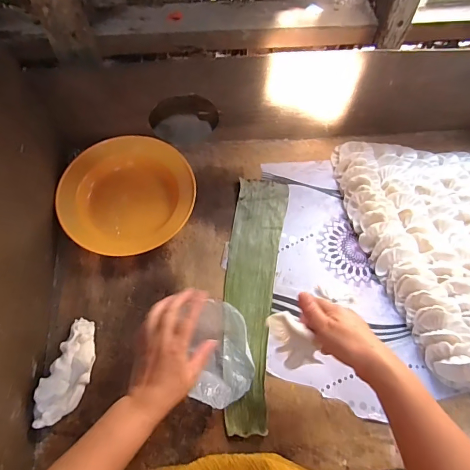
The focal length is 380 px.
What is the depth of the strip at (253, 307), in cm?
59.1
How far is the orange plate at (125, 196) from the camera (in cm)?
63.0
